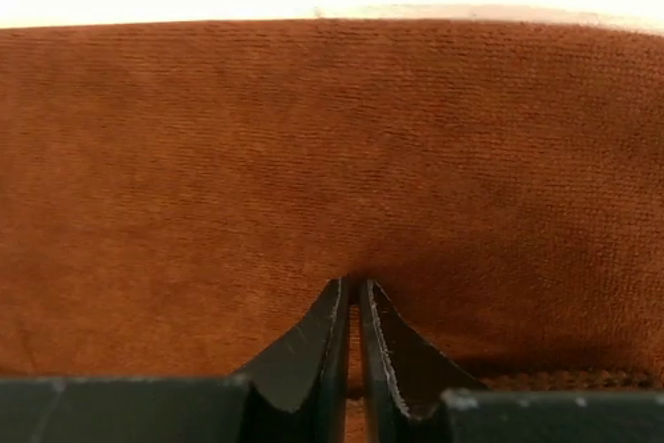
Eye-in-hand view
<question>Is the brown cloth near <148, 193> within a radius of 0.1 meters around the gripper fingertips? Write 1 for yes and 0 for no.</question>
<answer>1</answer>
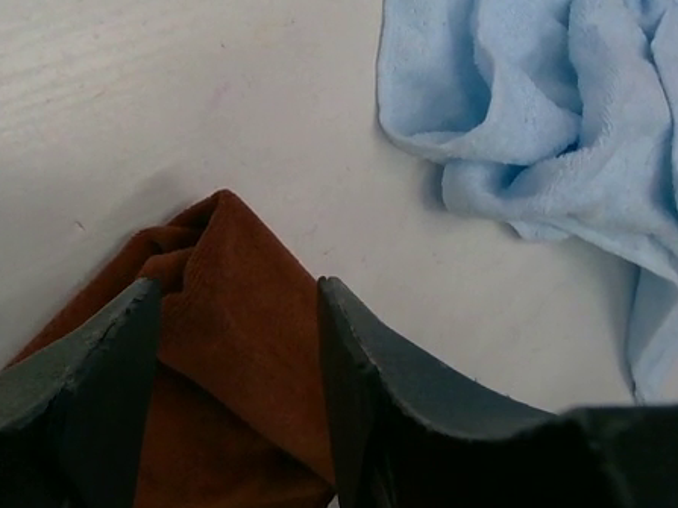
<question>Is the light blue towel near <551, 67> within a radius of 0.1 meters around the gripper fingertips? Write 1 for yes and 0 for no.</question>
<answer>0</answer>
